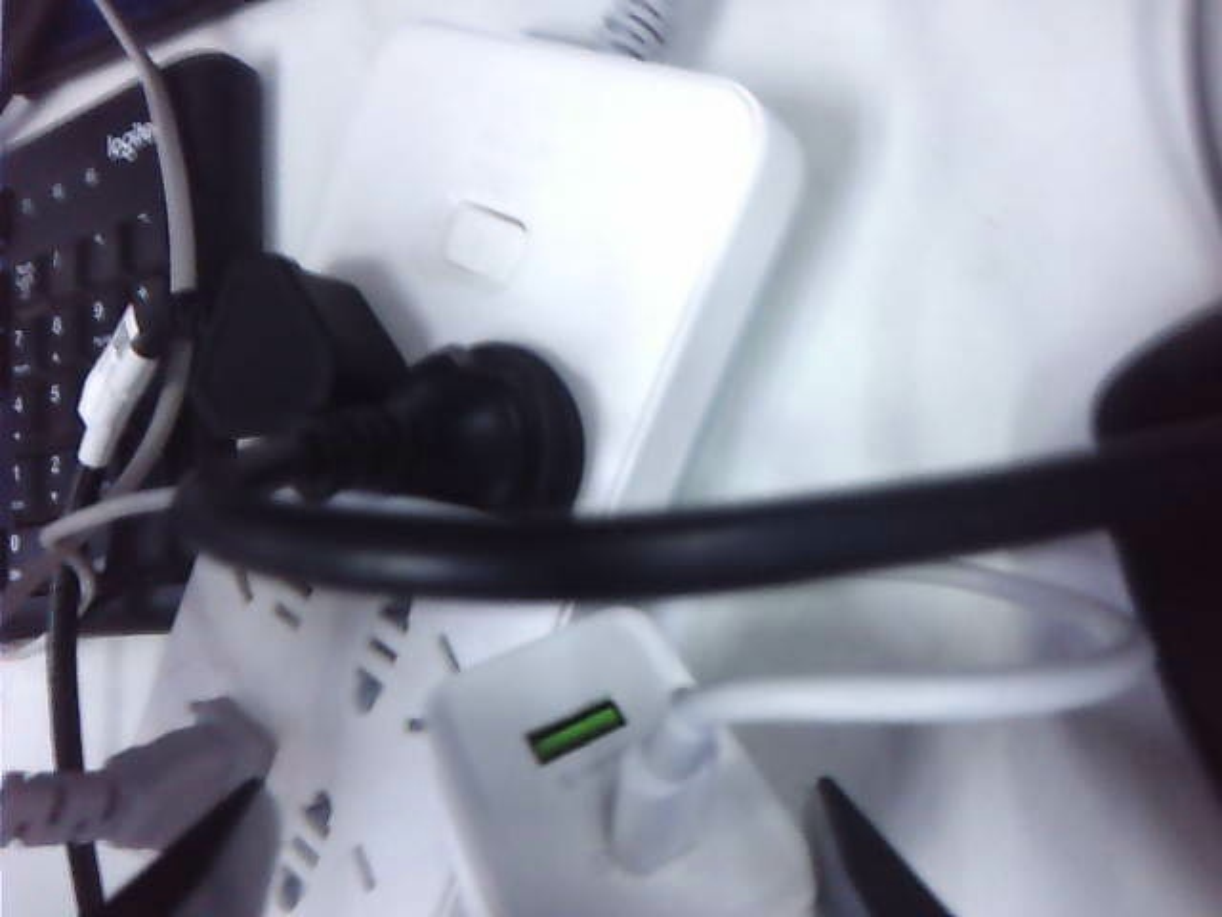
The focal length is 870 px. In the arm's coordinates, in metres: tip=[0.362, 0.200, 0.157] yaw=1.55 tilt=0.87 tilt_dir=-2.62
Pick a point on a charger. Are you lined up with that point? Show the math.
Charger: pixel (594, 784)
Going straight down, the gripper lands at: (540, 793)
Error right in the picture ~ 0.005 m
Error up in the picture ~ 0.001 m
Picture right, in the arm's axes = (cos(yaw), sin(yaw)) = (cos(1.55), sin(1.55)) = (0.021, 1.000)
Picture up, in the arm's axes = (-sin(yaw), cos(yaw)) = (-1.000, 0.021)
Move = error right * picture right + error up * picture up = 0.005 * (0.021, 1.000) + 0.001 * (-1.000, 0.021) = (-0.001, 0.005) m
New position = tip + move = (0.362, 0.200) + (-0.001, 0.005) = (0.361, 0.205) m
Distance to move = sqrt((-0.001)**2 + 0.005**2) = 0.005 m
Lined up (within 0.02 m)? 0.005 < 0.02, so yes
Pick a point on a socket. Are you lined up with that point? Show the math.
Socket: pixel (316, 677)
Going straight down, the gripper lands at: (540, 793)
Error right in the picture ~ -0.077 m
Error up in the picture ~ 0.005 m
Picture right, in the arm's axes = (cos(yaw), sin(yaw)) = (cos(1.55), sin(1.55)) = (0.021, 1.000)
Picture up, in the arm's axes = (-sin(yaw), cos(yaw)) = (-1.000, 0.021)
Move = error right * picture right + error up * picture up = -0.077 * (0.021, 1.000) + 0.005 * (-1.000, 0.021) = (-0.007, -0.077) m
New position = tip + move = (0.362, 0.200) + (-0.007, -0.077) = (0.355, 0.123) m
Distance to move = sqrt((-0.007)**2 + (-0.077)**2) = 0.077 m
Lined up (within 0.02 m)? 0.077 >= 0.02, so no
